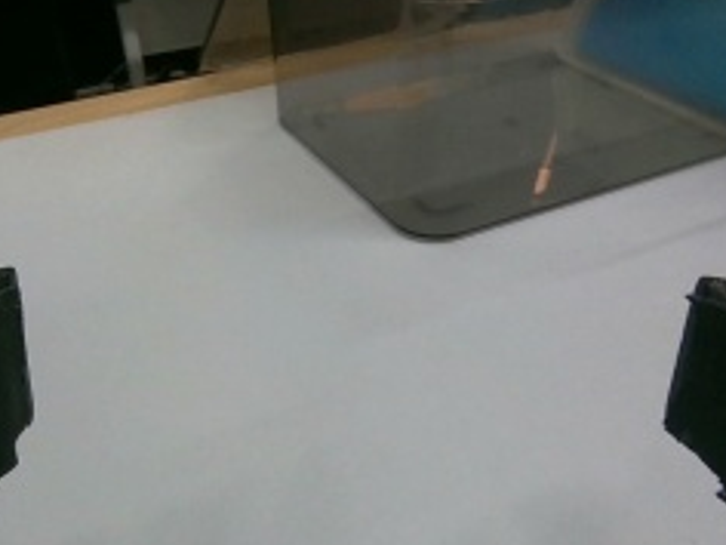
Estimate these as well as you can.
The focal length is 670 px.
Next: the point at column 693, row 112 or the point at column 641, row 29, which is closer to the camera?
the point at column 641, row 29
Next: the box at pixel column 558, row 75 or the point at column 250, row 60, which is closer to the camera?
the box at pixel column 558, row 75
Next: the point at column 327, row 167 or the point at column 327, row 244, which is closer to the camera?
the point at column 327, row 244
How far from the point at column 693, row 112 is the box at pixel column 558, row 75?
9.3 cm
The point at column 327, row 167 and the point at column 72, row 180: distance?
13.5 cm
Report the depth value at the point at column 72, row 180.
33.8 cm
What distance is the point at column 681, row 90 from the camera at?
31.0 cm
